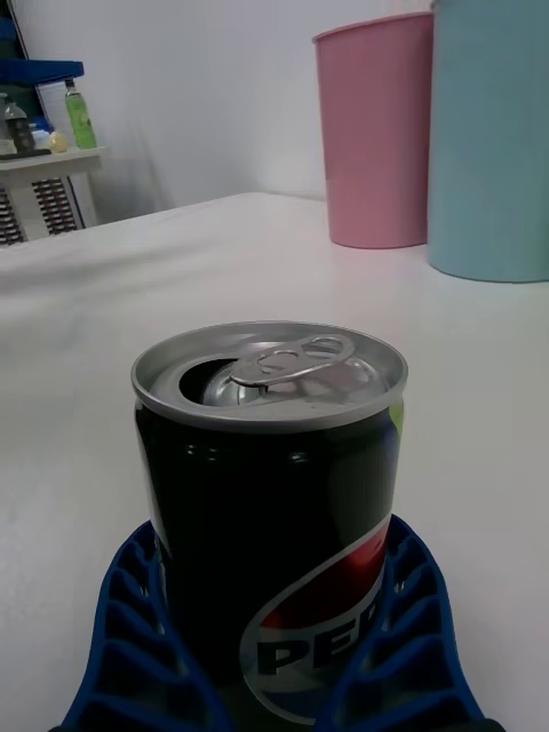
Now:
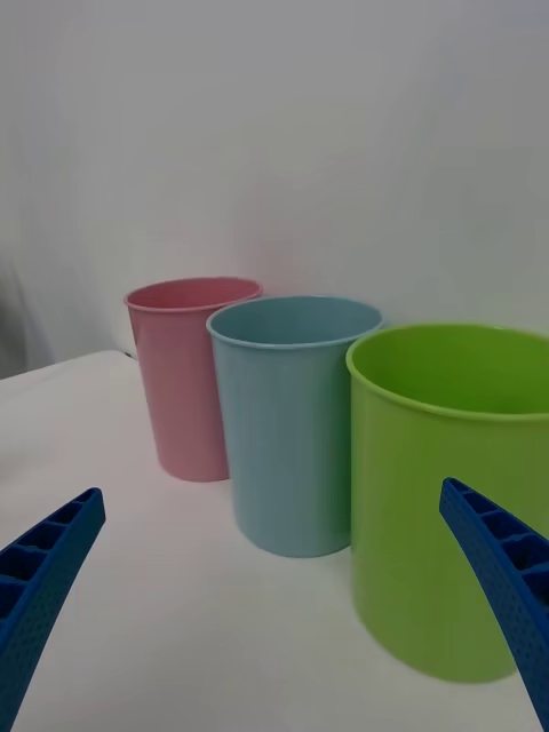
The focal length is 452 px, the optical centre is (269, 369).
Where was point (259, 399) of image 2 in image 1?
[505, 58]
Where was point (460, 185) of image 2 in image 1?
out of view
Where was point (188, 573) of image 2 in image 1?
[393, 294]
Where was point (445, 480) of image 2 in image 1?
out of view
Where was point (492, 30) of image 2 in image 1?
out of view
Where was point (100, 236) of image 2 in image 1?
[247, 56]
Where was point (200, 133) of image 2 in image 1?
out of view
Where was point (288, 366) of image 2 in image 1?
out of view
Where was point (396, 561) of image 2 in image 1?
out of view
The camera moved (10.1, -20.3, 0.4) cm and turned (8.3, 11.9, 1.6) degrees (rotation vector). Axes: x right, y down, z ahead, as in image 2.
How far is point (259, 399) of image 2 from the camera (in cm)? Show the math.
Same point in image 1: (505, 58)
Lens distortion: small
With the camera's turn undone = (505, 58) rotated by (-8.3, -11.9, -1.6) degrees = (376, 161)
Disparity in y = 161 - 399 = -238 px
Pixels from centre = 161 - 369 = -208 px
Depth = (focal length × move down - pixels from centre × move ahead) / disparity = (452 × (-20.3) - (-208) × 0.4) / (-238) = (-9175.6 - (-83.2)) / (-238) = -9092.4 / (-238) = 38.2 cm
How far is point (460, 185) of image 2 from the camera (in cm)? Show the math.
Same point in image 1: out of view, so can't triangulate
Depth by eye ≈ 36.7 cm
